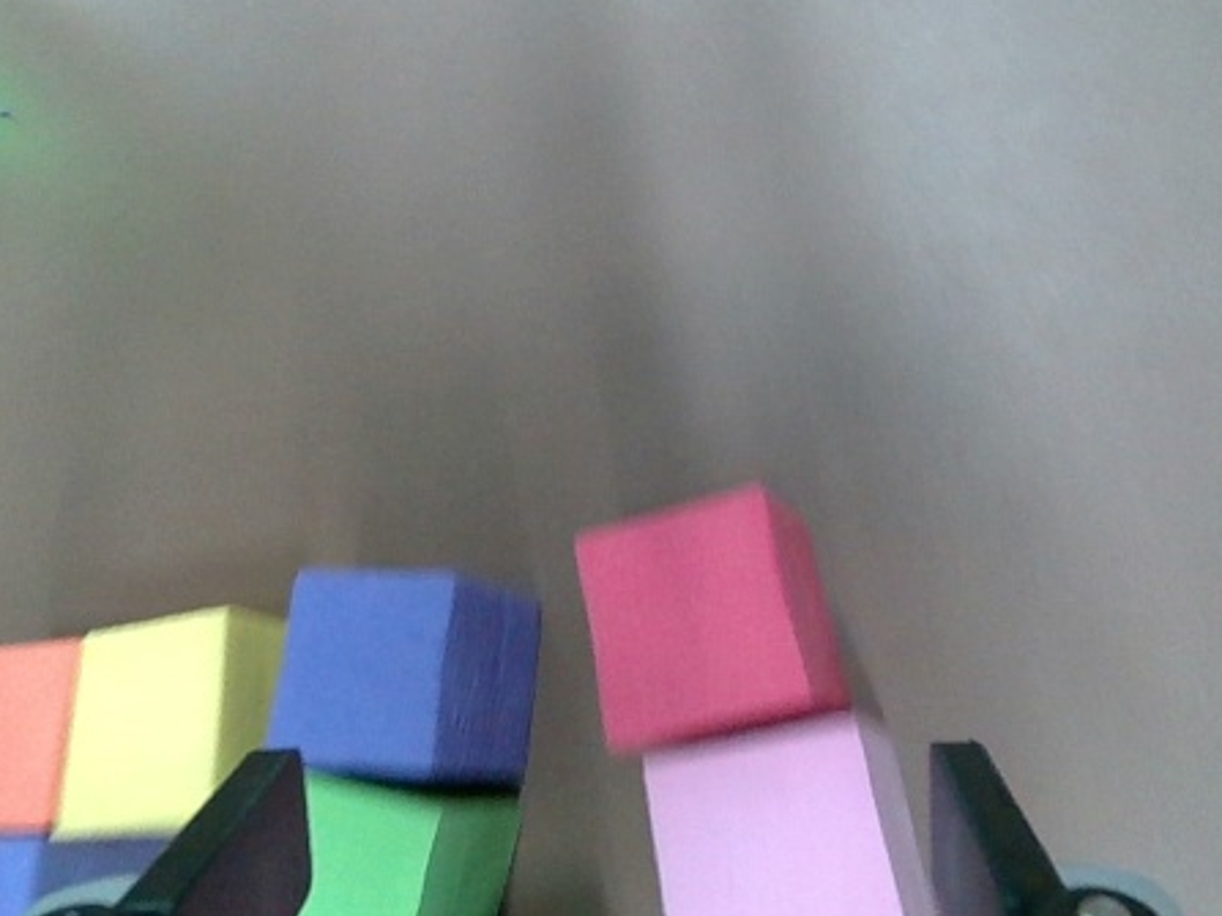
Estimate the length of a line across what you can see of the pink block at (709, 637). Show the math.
Physical size ≈ 6.2 cm
Opposite edges: (680, 507), (731, 731)
Size in pixels = √((731 − 680)² + (731 − 507)²) = 230 px
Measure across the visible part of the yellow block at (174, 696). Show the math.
Physical size ≈ 6.7 cm
Opposite edges: (152, 836), (187, 615)
Size in pixels = √((187 − 152)² + (836 − 615)²) = 224 px
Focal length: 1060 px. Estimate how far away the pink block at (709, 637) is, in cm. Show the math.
Distance = focal length × physical size / size in pixels = 1060 × 6.2 / 230 = 28.6 cm
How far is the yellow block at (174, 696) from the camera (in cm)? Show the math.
Distance = focal length × physical size / size in pixels = 1060 × 6.7 / 224 = 31.7 cm
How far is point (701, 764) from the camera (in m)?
0.275
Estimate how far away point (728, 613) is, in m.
0.284
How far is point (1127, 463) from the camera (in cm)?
32.6
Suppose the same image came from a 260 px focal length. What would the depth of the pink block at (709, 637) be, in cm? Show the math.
Distance = focal length × physical size / size in pixels = 260 × 6.2 / 230 = 7.0 cm
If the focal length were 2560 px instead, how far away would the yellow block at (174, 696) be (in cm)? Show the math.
Distance = focal length × physical size / size in pixels = 2560 × 6.7 / 224 = 76.6 cm
